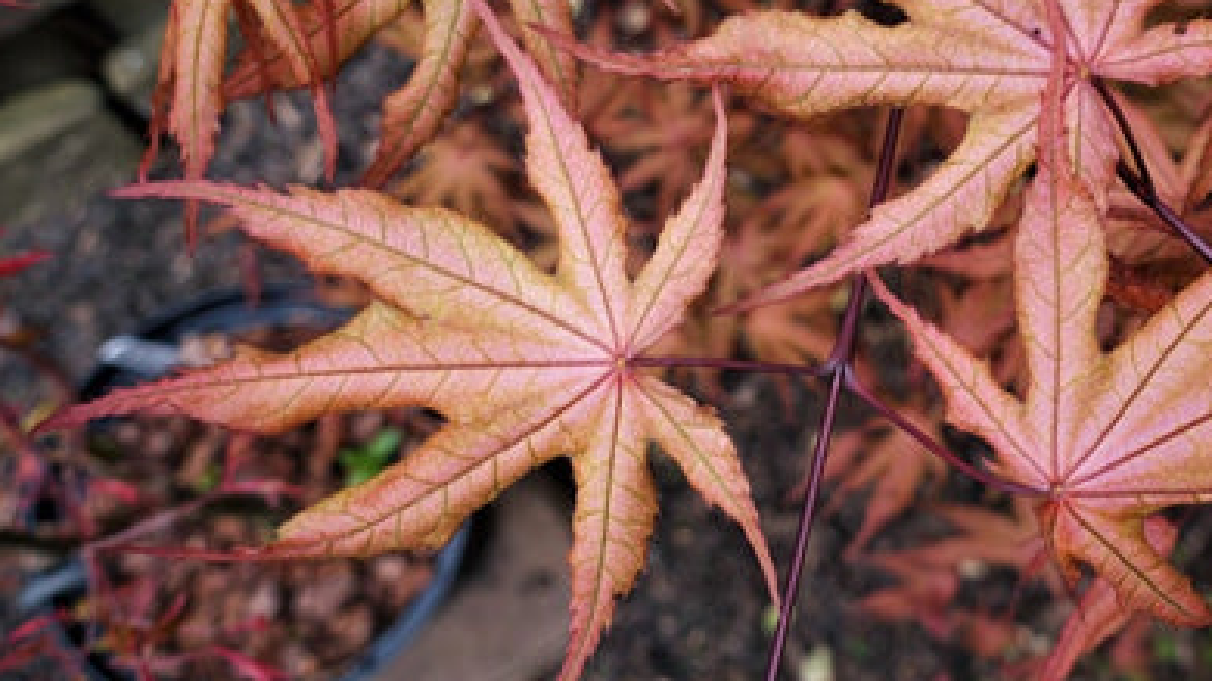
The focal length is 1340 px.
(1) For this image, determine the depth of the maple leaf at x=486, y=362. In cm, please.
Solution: Roughly 17.6 cm from the viewpoint.
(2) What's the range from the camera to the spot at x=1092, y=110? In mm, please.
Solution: Looks like 173 mm.
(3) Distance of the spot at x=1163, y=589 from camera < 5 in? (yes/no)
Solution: No
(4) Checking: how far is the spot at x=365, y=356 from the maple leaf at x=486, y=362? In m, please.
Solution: That's roughly 0.015 m.
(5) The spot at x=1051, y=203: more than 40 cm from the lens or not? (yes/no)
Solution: No
